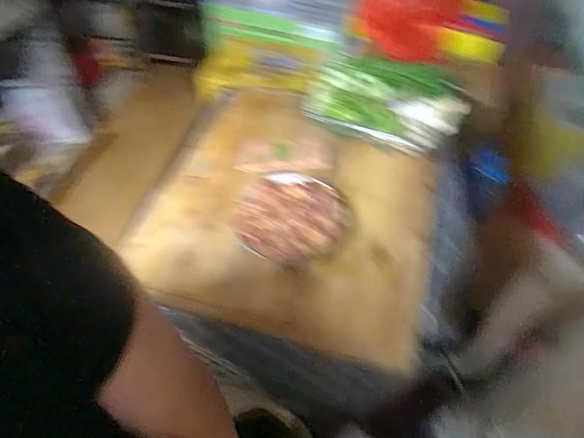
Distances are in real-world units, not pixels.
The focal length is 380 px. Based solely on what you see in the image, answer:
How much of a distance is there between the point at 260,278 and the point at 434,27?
30.61 inches

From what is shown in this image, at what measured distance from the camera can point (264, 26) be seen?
103.1cm

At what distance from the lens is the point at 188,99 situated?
2.192 meters

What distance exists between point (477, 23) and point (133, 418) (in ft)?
3.560

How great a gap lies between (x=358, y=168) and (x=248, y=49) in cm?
53.7

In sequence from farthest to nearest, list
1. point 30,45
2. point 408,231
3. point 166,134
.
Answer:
point 166,134 > point 30,45 > point 408,231

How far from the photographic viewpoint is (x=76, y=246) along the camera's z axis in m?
0.740

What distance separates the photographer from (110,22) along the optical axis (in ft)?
6.278

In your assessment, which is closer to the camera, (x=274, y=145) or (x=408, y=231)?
(x=408, y=231)

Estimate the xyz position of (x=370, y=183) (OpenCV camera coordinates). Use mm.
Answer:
(140, -62, 685)

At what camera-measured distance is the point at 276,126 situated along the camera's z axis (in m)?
0.807

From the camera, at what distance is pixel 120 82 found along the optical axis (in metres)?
2.045

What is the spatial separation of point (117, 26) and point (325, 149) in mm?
1742

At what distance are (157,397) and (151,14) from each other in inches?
86.10

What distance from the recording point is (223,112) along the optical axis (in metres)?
0.852

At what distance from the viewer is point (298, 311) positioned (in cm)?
53.6

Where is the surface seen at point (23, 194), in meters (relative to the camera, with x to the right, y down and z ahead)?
(-0.509, -0.046, 0.730)

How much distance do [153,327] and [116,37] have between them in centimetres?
209.1

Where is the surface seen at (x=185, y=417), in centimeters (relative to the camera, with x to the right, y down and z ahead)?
(-9.1, 17.0, 32.9)

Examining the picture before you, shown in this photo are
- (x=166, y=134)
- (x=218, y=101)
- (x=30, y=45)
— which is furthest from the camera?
(x=166, y=134)

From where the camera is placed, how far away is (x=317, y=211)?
59.6 centimetres

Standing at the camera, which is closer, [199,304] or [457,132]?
[199,304]

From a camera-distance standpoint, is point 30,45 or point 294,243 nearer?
point 294,243
